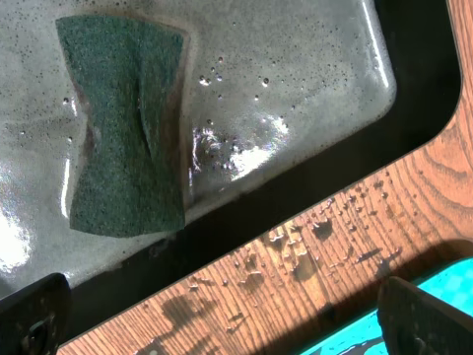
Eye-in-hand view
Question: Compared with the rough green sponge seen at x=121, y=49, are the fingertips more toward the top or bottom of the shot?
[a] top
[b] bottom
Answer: b

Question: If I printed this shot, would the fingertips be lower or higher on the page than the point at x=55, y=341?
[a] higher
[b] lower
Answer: a

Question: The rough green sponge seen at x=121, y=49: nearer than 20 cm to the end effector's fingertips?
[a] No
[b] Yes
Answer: b

